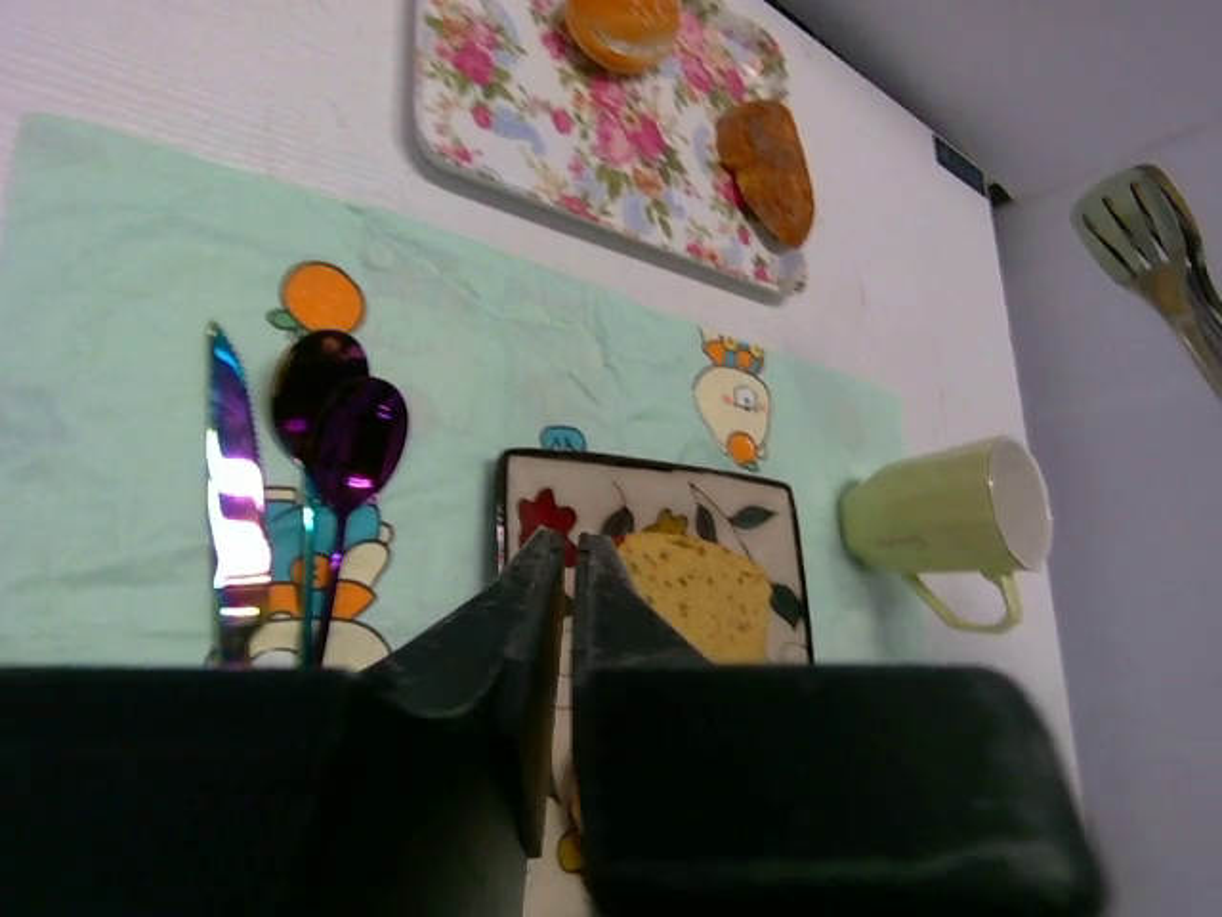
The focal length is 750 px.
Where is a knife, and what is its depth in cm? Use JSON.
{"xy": [231, 447], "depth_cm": 28.4}
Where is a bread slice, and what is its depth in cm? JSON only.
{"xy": [701, 587], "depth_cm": 38.0}
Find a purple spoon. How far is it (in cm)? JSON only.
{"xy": [358, 440], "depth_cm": 29.3}
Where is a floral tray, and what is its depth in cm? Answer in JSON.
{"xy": [520, 115], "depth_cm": 40.3}
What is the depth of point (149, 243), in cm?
28.0
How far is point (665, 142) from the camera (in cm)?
47.4
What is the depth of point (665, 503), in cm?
40.0
